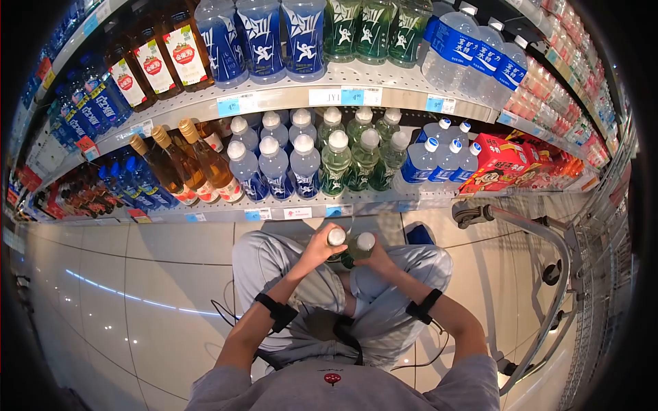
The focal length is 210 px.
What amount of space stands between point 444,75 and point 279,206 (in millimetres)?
547

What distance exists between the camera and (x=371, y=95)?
0.353 m

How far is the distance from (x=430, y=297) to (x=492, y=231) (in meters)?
0.678

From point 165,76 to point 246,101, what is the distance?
19.9 cm

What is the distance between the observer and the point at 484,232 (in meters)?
0.737

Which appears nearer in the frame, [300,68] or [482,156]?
[300,68]

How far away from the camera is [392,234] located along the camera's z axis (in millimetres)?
706

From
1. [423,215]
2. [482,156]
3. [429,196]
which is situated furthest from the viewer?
[423,215]

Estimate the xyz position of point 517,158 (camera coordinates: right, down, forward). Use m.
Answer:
(0.648, -0.160, 0.467)

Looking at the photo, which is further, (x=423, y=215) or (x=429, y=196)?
(x=423, y=215)

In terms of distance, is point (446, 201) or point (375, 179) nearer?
point (375, 179)

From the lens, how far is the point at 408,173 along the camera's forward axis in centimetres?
52.7

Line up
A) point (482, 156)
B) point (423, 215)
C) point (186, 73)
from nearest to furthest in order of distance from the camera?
point (186, 73), point (482, 156), point (423, 215)

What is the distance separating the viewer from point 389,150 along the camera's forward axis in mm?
458

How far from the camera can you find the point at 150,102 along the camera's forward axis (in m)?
0.310

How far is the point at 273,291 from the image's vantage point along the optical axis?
0.393m

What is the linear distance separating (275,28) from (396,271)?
530 millimetres

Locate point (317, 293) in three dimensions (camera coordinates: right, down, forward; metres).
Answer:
(-0.017, 0.221, 0.506)

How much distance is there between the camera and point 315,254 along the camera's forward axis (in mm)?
450

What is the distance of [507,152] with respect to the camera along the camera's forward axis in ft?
1.536

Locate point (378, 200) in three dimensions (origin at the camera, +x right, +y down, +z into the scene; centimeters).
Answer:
(16.3, -2.0, 61.8)

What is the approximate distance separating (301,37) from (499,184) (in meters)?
0.817

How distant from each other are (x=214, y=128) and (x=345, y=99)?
0.467m
